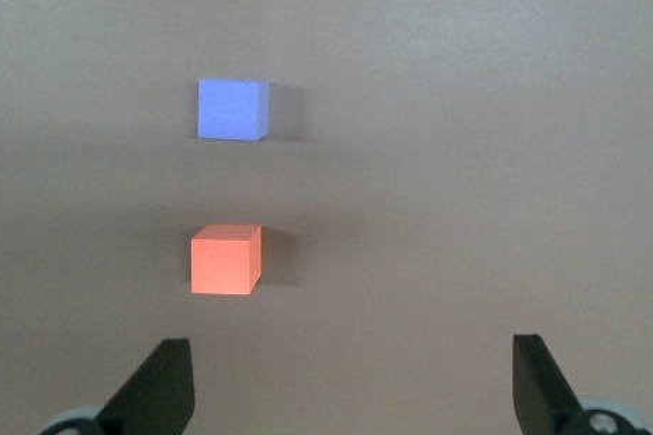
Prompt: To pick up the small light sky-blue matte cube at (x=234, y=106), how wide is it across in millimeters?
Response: About 70 mm.

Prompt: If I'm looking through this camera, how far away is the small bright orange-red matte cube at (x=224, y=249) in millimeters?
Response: About 576 mm.

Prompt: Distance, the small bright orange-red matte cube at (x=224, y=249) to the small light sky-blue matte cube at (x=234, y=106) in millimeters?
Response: About 153 mm.

